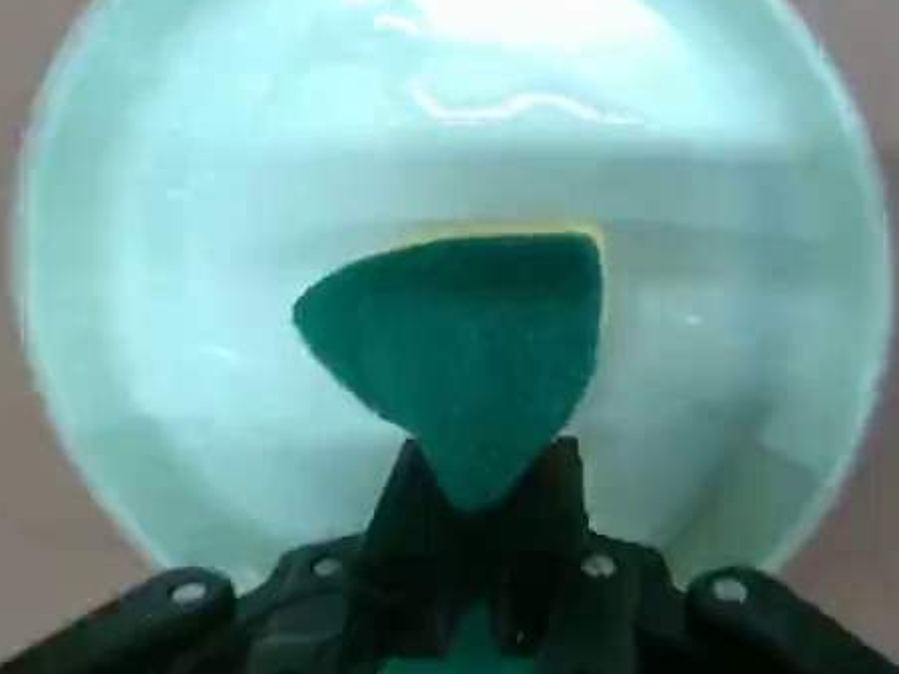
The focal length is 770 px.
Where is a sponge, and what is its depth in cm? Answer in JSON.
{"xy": [464, 346], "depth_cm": 13.4}
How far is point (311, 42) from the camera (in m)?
0.17
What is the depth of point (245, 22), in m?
0.16
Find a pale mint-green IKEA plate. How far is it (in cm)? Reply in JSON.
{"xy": [195, 134], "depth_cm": 17.0}
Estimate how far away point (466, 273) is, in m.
0.14
